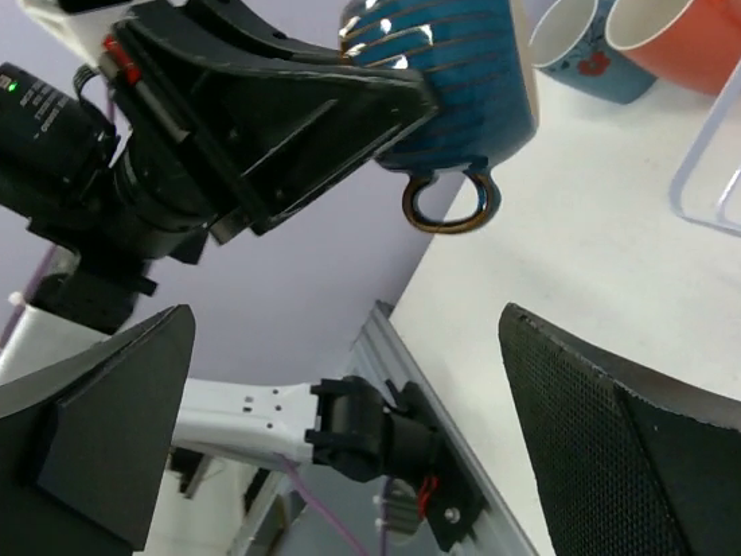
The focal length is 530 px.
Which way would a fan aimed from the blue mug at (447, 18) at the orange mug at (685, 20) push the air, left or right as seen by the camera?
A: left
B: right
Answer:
B
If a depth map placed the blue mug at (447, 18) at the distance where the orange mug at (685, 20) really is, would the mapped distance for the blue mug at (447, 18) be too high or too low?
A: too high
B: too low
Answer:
A
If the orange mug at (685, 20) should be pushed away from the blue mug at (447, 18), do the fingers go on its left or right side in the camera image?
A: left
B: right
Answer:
A
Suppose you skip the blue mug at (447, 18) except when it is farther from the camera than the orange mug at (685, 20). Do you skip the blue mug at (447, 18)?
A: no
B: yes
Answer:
B
